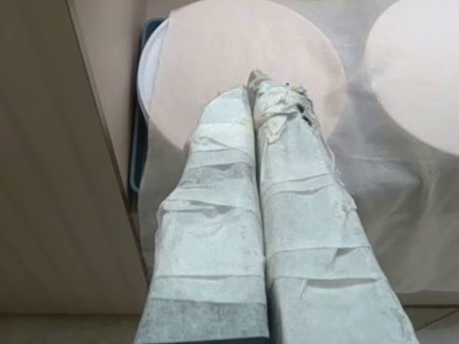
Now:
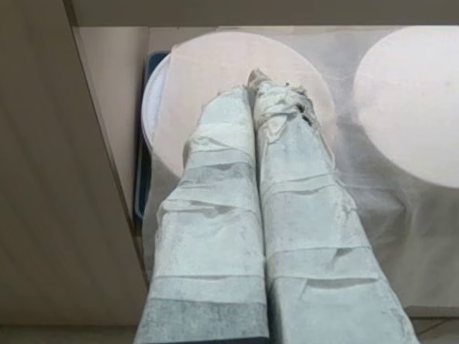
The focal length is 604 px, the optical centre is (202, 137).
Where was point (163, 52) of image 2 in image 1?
[160, 18]
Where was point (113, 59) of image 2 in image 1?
[104, 9]
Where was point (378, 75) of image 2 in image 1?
[392, 41]
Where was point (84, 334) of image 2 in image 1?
[78, 322]
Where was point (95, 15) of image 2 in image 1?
out of view
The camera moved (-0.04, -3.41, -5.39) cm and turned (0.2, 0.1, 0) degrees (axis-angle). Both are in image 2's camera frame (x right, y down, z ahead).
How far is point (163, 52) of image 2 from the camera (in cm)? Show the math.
Match in image 1: (160, 18)
Lens distortion: small
Corrected for the turn = (160, 18) rotated by (-0.2, -0.1, 0) degrees = (159, 20)
Parallax in y = 20 − 52 = -32 px
Pixels from centre = 20 − 137 = -117 px
Depth = (focal length × move down − pixels from centre × move ahead) ÷ parallax = (604 × (-3.41) − (-117) × (-5.39)) ÷ (-32) = (-2059.64 − 630.63) ÷ (-32) = -2690.27 ÷ (-32) = 84.1 cm
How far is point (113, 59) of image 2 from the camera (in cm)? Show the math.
Match in image 1: (104, 9)
Lens distortion: small
Corrected for the turn = (104, 9) rotated by (-0.2, -0.1, 0) degrees = (103, 11)
Parallax in y = 11 − 59 = -48 px
Pixels from centre = 11 − 137 = -126 px
Depth = (focal length × move down − pixels from centre × move ahead) ÷ parallax = (604 × (-3.41) − (-126) × (-5.39)) ÷ (-48) = (-2059.64 − 679.14) ÷ (-48) = -2738.78 ÷ (-48) = 57.1 cm
